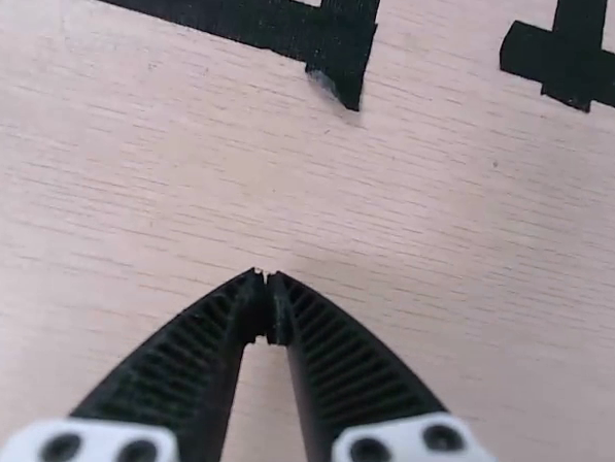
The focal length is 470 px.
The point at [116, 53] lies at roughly 13.8 cm from the camera.
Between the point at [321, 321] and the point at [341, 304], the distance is 3.9 cm.
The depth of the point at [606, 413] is 15.9 cm.
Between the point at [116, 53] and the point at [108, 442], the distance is 11.1 cm.
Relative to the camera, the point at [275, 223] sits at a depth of 14.3 cm.
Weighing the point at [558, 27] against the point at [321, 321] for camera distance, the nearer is the point at [321, 321].
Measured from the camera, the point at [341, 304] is 14.6 cm away.
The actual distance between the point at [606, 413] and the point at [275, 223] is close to 12.6 cm.
